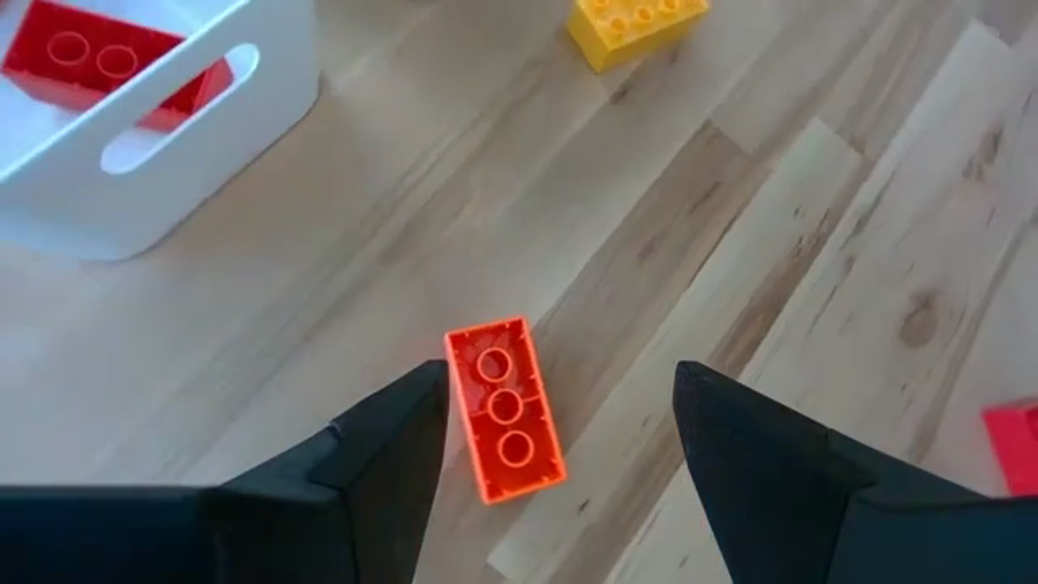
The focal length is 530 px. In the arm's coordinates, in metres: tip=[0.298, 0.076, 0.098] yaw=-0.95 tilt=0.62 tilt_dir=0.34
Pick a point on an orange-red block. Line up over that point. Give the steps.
Orange-red block: pixel (505, 411)
Going straight down, the gripper lands at: (503, 407)
Error right in the image ≈ 0.000 m
Error up in the image ≈ -0.001 m
Image right, in the arm's axes = (cos(yaw), sin(yaw)) = (cos(-0.95), sin(-0.95)) = (0.582, -0.813)
Image up, in the arm's axes = (-sin(yaw), cos(yaw)) = (0.813, 0.582)
Move = error right × image right + error up × image up = 0.000 × (0.582, -0.813) + (-0.001) × (0.813, 0.582) = (-0.001, -0.001) m
Target = tip + move = (0.298, 0.076) + (-0.001, -0.001) = (0.297, 0.075) m
Distance to move = √((-0.001)² + (-0.001)²) = 0.001 m
Already lined up (within 0.02 m)? 0.001 < 0.02, so yes
